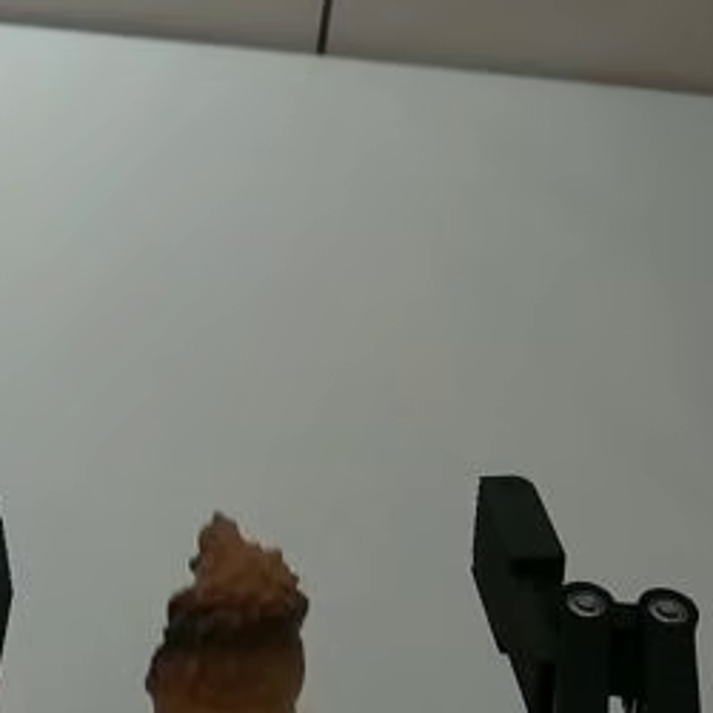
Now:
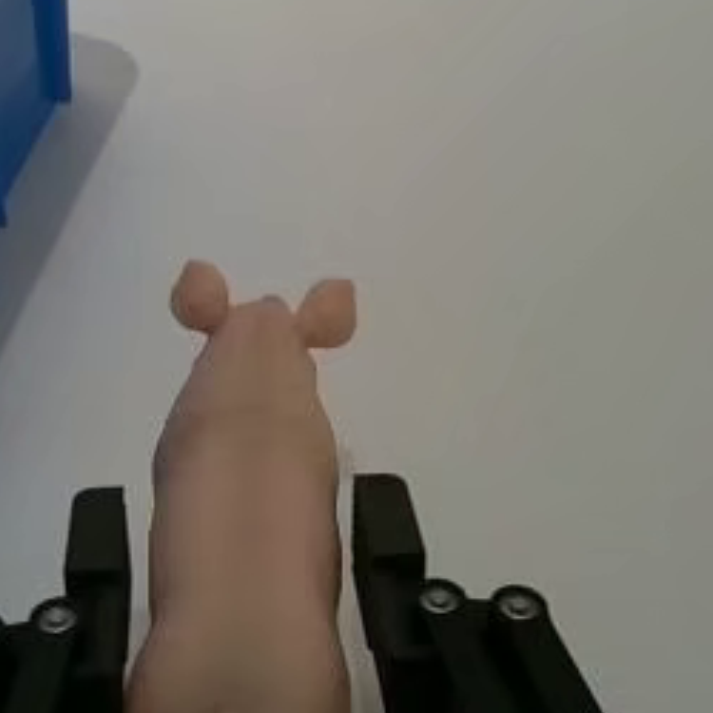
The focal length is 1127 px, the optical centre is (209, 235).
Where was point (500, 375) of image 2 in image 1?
[122, 649]
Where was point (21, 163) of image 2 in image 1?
out of view
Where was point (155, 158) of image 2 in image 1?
out of view
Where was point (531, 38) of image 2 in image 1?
[177, 334]
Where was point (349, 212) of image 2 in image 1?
[11, 514]
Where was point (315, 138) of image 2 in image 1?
out of view
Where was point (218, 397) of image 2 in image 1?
out of view
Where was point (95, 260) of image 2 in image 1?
out of view
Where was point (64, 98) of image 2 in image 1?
out of view
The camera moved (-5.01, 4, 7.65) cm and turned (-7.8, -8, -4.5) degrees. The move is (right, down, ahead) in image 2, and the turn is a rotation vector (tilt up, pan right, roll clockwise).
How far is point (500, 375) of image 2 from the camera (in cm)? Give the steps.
Same point in image 1: (122, 649)
Lens distortion: small
With the camera's turn undone = (122, 649) rotated by (7.8, 8, 4.5) degrees = (255, 480)
Disparity in x = 255 - 500 = -245 px
Pixels from centre = 255 - 209 = 46 px
Depth = (focal length · move right - pixels from centre · move ahead) / disparity = (1127 · (-5.01) - 46 · 7.65) / (-245) = (-5646.27 - 351.9) / (-245) = -5998.17 / (-245) = 24.5 cm
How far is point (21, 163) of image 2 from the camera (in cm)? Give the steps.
Same point in image 1: out of view, so can't triangulate
Estimated depth ≈ 27.6 cm
